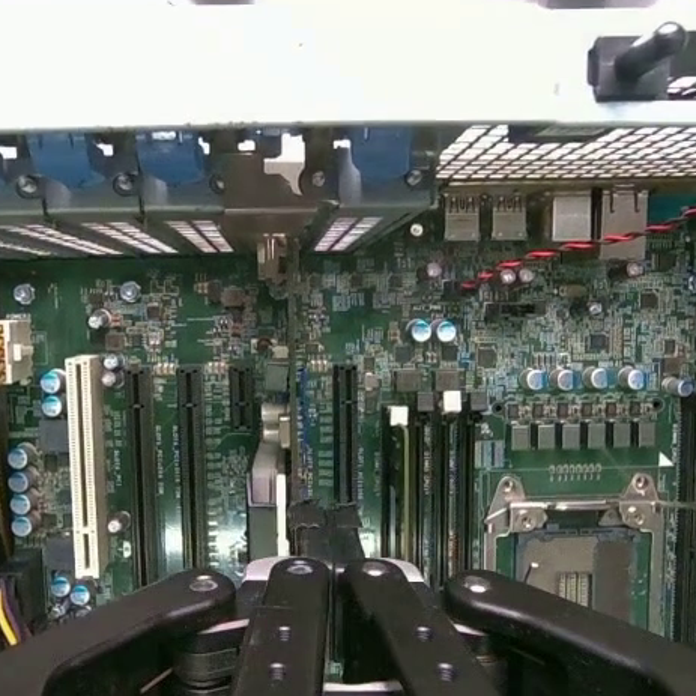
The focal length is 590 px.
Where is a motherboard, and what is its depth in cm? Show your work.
Location: (493, 424)
Edge pixels: (9, 419), (683, 419)
Size in pixels = 683 − 9 = 674 px
Physical size ≈ 27.5 cm
Distance = focal length × physical size ÷ size in pixels = 590 × 27.5 ÷ 674 = 24.1 cm
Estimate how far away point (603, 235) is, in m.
0.208
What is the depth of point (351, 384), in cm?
23.2
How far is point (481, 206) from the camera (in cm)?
22.2
